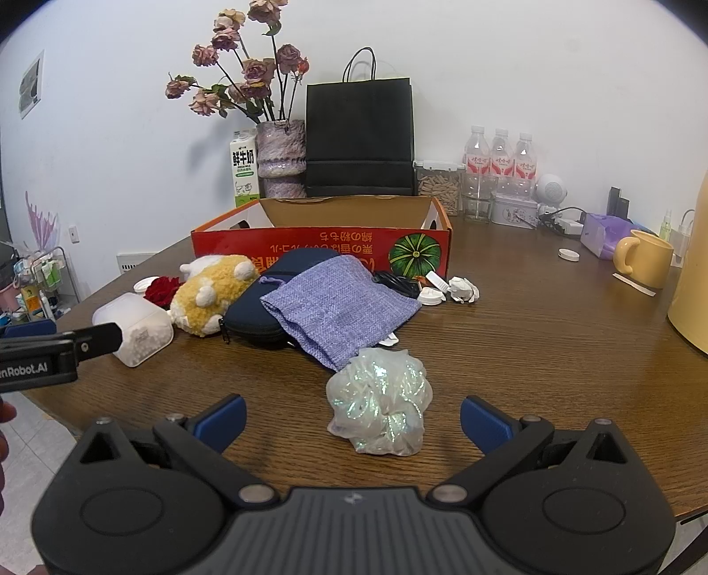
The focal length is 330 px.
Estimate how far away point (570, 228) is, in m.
0.63
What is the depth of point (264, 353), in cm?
28.1
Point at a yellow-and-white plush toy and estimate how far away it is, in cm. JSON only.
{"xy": [213, 288], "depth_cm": 29.2}
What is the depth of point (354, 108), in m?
0.65
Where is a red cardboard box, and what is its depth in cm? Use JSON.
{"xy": [310, 241], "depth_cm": 37.5}
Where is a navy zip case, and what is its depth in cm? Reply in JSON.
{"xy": [266, 319], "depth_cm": 26.5}
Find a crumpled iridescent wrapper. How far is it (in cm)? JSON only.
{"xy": [381, 405], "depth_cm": 17.0}
